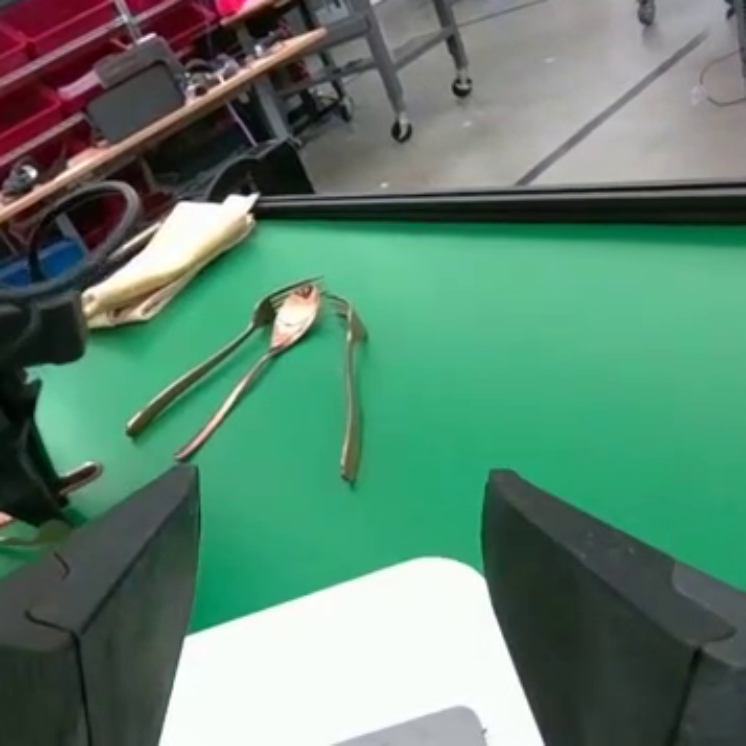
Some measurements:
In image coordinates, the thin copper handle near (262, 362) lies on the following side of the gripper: left.
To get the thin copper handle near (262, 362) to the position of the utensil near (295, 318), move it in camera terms 0.9 inches right, 1.2 inches up and 0.6 inches forward.
